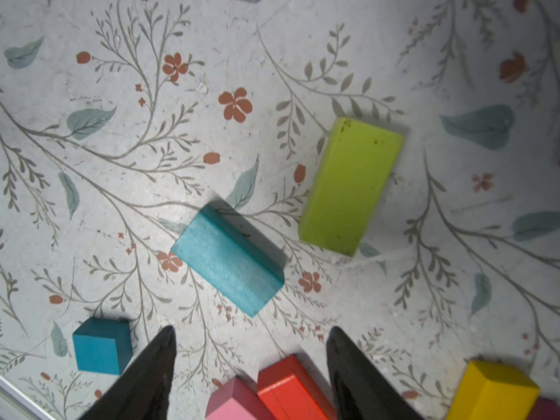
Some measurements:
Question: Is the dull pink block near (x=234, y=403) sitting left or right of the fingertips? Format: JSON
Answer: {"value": "left"}

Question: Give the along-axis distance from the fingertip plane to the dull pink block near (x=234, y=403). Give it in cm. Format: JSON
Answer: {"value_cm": 2.1}

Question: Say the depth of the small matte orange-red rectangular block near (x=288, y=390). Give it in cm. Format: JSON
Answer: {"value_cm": 14.6}

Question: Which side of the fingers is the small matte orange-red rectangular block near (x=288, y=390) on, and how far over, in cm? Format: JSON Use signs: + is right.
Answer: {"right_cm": 2.1}

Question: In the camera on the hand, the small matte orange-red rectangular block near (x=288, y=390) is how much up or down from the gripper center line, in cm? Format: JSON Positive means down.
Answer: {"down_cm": 7.3}

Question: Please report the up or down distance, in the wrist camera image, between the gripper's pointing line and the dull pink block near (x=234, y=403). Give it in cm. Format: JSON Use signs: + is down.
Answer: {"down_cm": 8.7}

